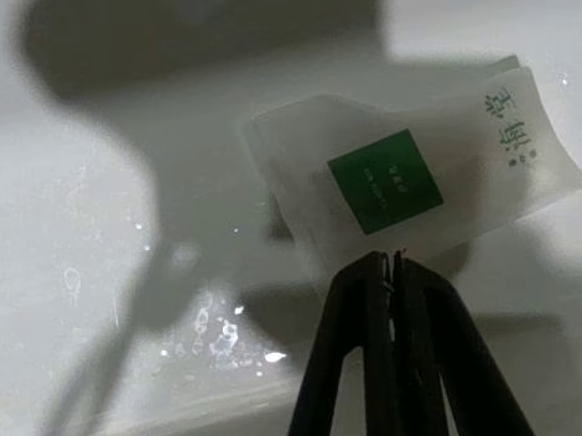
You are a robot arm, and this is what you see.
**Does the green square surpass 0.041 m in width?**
no

